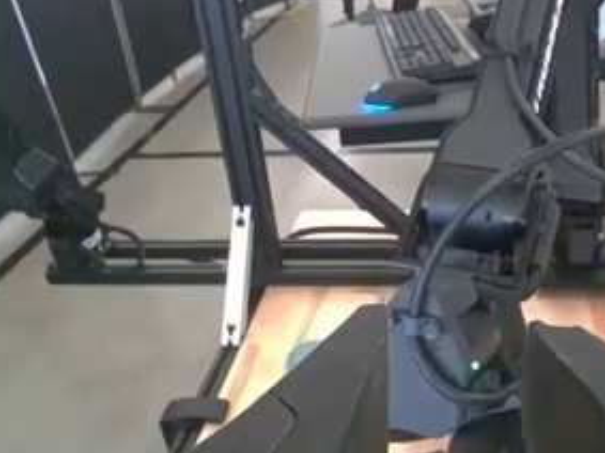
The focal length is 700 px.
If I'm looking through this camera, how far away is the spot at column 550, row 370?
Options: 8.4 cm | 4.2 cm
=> 8.4 cm
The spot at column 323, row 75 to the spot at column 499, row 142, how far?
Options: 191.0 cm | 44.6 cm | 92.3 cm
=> 92.3 cm
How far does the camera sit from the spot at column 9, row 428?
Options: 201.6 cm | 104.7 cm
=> 201.6 cm
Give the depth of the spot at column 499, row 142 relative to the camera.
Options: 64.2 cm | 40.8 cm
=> 40.8 cm
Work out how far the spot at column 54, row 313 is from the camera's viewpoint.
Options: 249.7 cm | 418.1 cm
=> 249.7 cm
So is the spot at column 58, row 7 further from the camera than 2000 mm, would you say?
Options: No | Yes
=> Yes
